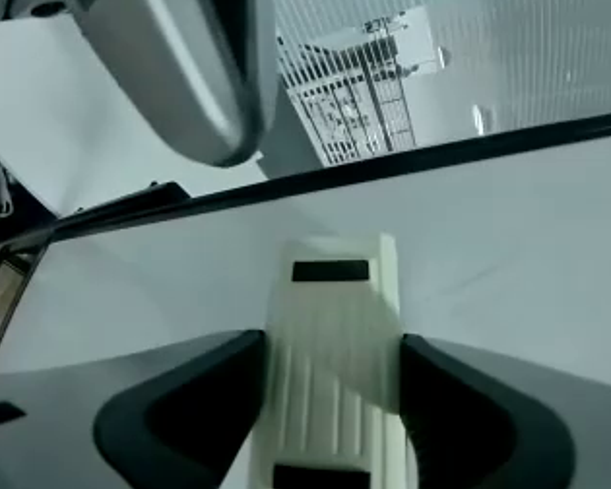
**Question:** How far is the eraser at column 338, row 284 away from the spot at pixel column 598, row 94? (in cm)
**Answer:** Approximately 113.7 cm.

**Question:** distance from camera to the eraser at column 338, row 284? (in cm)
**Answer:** Approximately 11.2 cm.

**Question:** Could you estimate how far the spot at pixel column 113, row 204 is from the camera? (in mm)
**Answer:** Approximately 328 mm.

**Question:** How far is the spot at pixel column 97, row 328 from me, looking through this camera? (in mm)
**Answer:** Approximately 236 mm.

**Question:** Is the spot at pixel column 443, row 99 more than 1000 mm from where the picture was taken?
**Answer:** No.

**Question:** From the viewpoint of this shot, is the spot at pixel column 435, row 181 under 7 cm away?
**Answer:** No.

